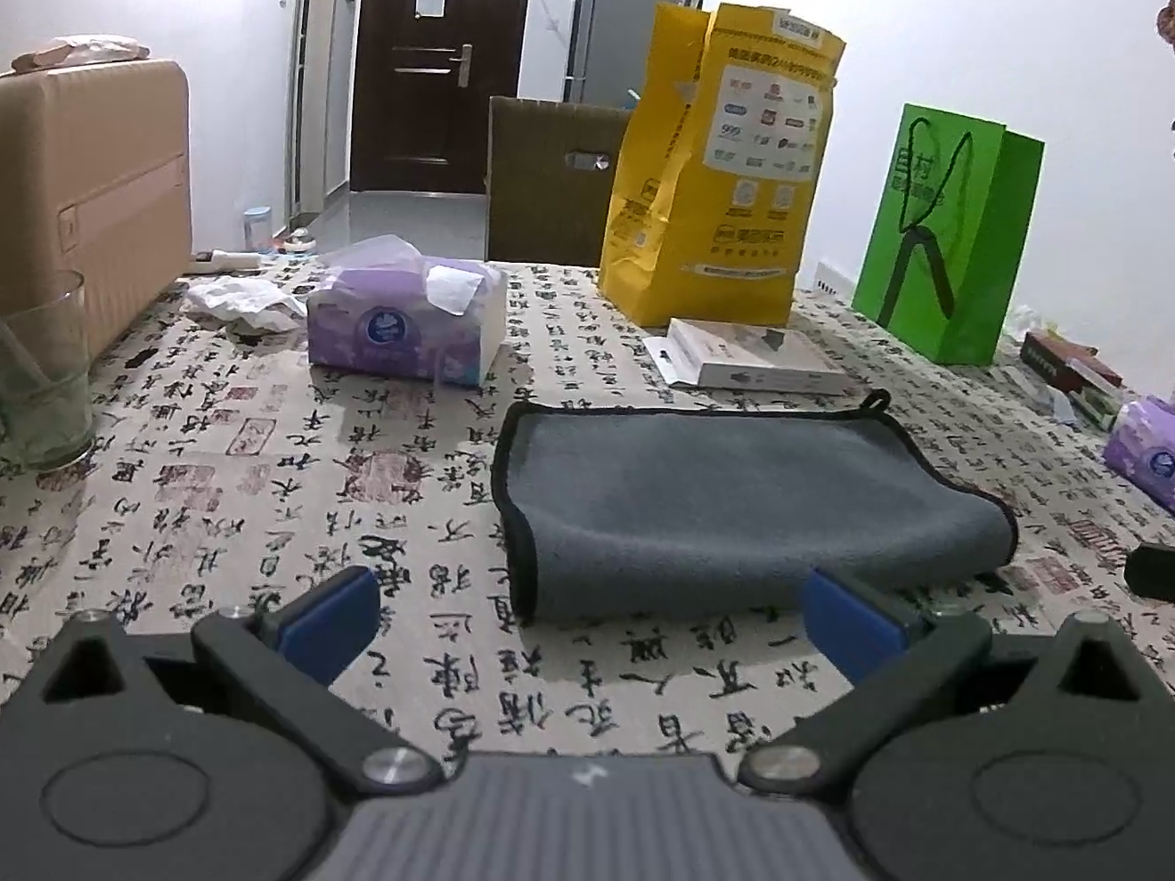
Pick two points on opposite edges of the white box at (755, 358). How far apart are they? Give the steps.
Actual size ~ 15.4 cm
Endpoints: (649, 350), (831, 365)
Apparent size = sqrt((831 - 649)**2 + (365 - 350)**2) = 183 px
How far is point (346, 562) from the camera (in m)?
0.295
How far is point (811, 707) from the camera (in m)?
0.250
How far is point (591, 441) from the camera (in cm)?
39.4
